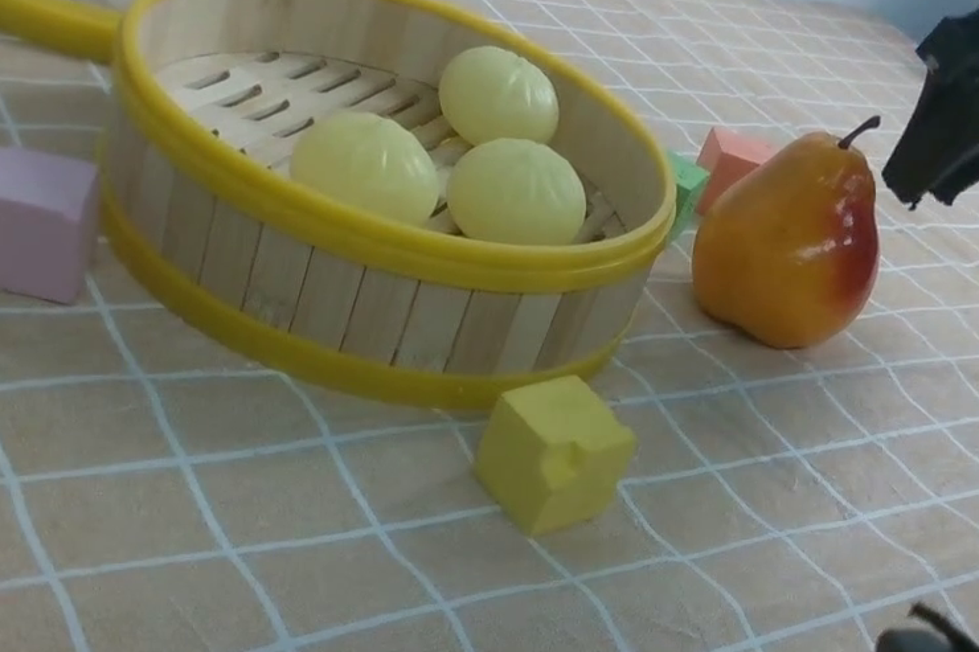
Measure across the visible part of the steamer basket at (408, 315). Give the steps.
Real size ≈ 19.7 cm
Edges: (116, 93), (640, 293)
Apparent size = √((640 - 116)² + (293 - 93)²) = 561 px
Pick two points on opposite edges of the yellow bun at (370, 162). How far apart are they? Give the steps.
Real size ≈ 5.3 cm
Edges: (299, 136), (438, 188)
Apparent size = √((438 - 299)² + (188 - 136)²) = 148 px
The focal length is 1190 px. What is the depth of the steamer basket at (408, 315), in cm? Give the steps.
Depth = focal length · real size / apparent size = 1190 · 19.7 / 561 = 41.8 cm
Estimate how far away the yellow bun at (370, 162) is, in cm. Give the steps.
Depth = focal length · real size / apparent size = 1190 · 5.3 / 148 = 42.6 cm
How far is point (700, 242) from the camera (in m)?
0.527
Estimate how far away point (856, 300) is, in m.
0.520
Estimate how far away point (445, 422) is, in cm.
41.9
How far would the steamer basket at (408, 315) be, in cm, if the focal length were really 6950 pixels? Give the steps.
Depth = focal length · real size / apparent size = 6950 · 19.7 / 561 = 244.1 cm
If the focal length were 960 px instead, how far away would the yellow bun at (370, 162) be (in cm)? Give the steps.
Depth = focal length · real size / apparent size = 960 · 5.3 / 148 = 34.4 cm
